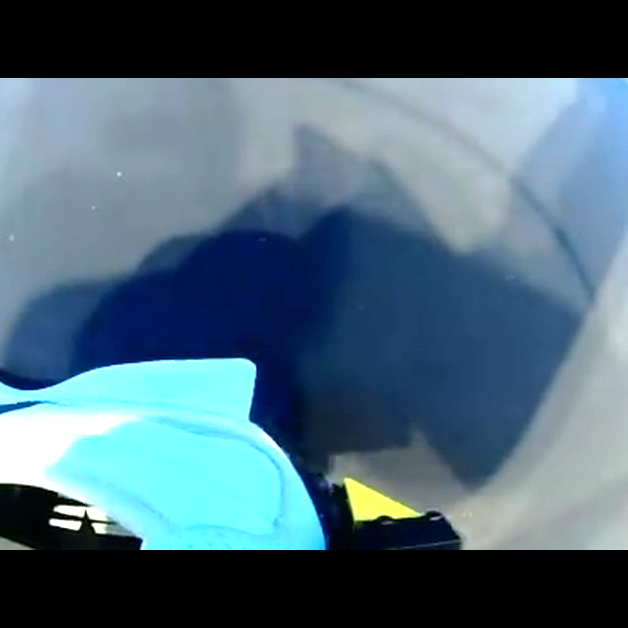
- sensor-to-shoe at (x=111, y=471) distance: 59 mm
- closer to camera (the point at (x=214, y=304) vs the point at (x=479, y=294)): the point at (x=214, y=304)
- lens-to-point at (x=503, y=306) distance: 169 mm
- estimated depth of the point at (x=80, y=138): 134 mm
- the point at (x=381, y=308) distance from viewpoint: 157 mm
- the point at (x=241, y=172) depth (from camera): 148 mm
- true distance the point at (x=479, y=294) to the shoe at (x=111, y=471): 169 mm
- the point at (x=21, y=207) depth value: 128 mm
